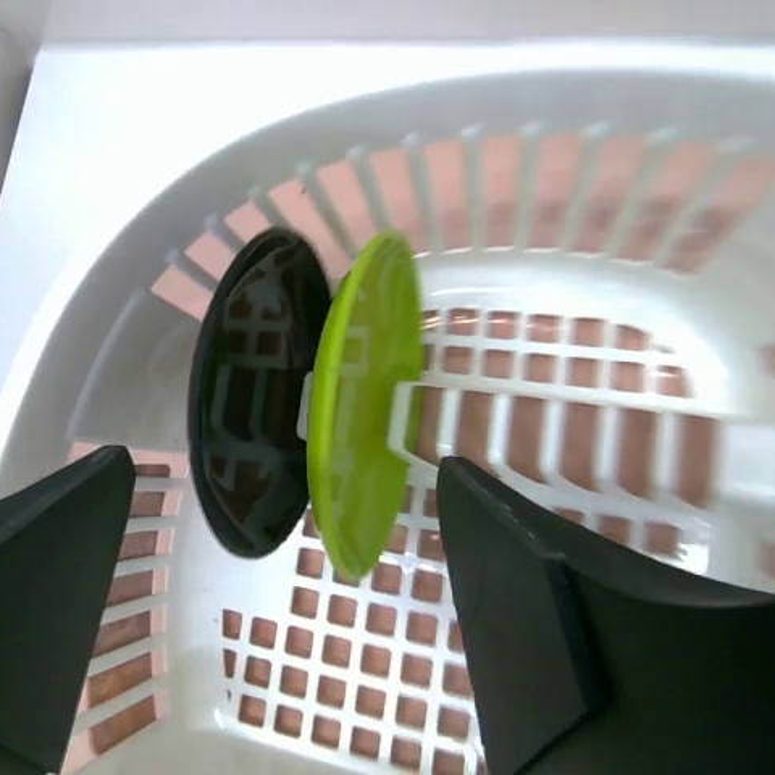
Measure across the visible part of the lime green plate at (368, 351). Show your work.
Real size ≈ 13.6 cm
Opposite edges: (341, 573), (385, 234)
Size in the image = √((385 - 341)² + (573 - 234)²) = 342 px
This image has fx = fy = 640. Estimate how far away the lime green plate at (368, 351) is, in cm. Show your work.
Distance = focal length × real size / size in the image = 640 × 13.6 / 342 = 25.5 cm
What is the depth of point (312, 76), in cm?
41.3
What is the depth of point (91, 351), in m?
0.26
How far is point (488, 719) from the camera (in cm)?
10.5
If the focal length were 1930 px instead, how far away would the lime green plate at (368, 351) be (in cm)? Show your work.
Distance = focal length × real size / size in the image = 1930 × 13.6 / 342 = 76.7 cm
